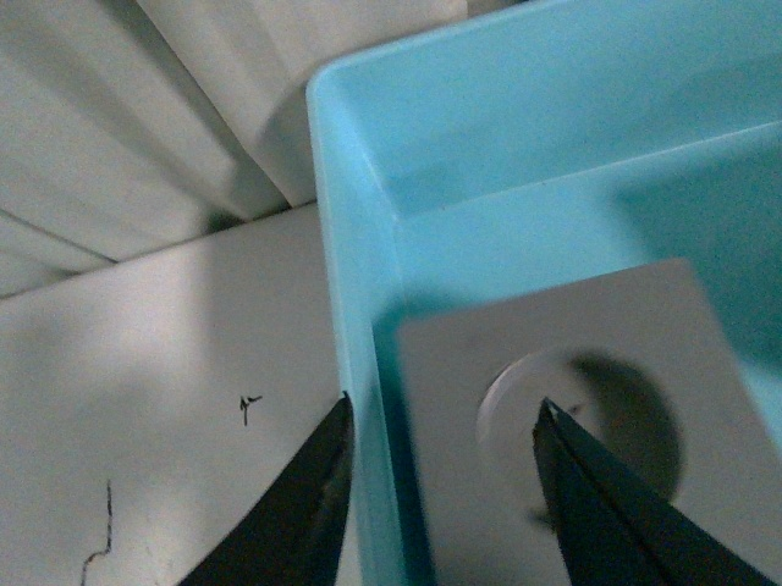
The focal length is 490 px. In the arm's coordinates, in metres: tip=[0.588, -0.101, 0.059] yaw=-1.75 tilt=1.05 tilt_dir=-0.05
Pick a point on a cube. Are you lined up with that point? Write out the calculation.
Cube: at (611, 368)
Spot straight below the gripper: (451, 447)
Gap right in the picture ≈ 0.047 m
Gap up in the picture ≈ 0.021 m
Picture right, in the arm's axes = (cos(yaw), sin(yaw)) = (cos(-1.75), sin(-1.75)) = (-0.178, -0.984)
Picture up, in the arm's axes = (-sin(yaw), cos(yaw)) = (0.984, -0.178)
Move = gap right * picture right + gap up * picture up = 0.047 * (-0.178, -0.984) + 0.021 * (0.984, -0.178) = (0.012, -0.050) m
Target = tip + move = (0.588, -0.101) + (0.012, -0.050) = (0.600, -0.151) m
Distance to move = sqrt(0.012^2 + (-0.050)^2) = 0.051 m
Lined up (within 0.02 m)? 0.051 >= 0.02, so no
